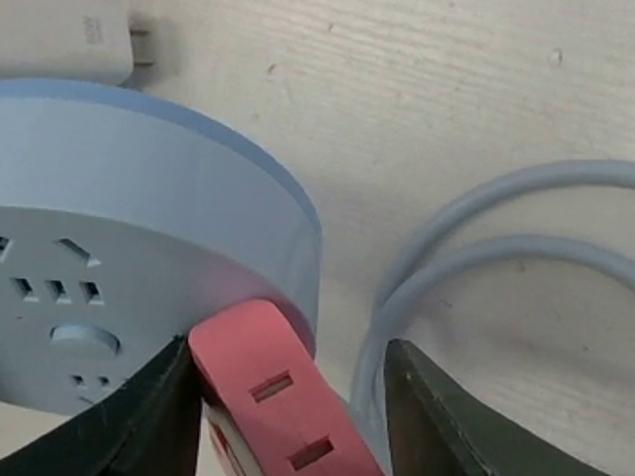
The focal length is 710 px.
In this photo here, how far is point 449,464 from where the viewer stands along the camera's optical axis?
0.297 feet

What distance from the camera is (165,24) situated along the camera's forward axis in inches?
11.26

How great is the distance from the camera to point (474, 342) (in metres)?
0.238

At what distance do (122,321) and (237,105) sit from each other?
6.02 inches

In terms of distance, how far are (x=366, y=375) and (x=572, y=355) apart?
72mm

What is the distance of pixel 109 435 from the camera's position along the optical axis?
0.091 m

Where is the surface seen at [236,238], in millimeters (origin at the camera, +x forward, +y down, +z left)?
(122, 0, 14)

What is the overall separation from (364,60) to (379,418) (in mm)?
127

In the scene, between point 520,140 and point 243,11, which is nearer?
point 520,140

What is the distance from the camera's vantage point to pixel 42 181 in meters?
0.113

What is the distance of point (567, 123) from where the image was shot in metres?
0.221

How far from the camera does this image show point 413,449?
0.119 m

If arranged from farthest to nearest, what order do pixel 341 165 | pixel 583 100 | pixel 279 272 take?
1. pixel 341 165
2. pixel 583 100
3. pixel 279 272

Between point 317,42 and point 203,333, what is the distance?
161 millimetres

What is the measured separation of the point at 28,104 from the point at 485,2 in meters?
0.160

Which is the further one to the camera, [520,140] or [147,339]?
[520,140]

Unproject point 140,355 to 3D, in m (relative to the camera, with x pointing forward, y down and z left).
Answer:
(0.145, 0.024, 0.037)

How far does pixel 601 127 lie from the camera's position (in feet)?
0.712

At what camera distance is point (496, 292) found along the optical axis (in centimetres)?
23.4

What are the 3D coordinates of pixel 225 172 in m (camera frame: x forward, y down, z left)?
(0.126, -0.011, 0.016)

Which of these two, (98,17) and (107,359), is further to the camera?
(98,17)

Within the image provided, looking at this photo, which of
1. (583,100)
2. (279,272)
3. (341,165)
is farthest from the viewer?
(341,165)
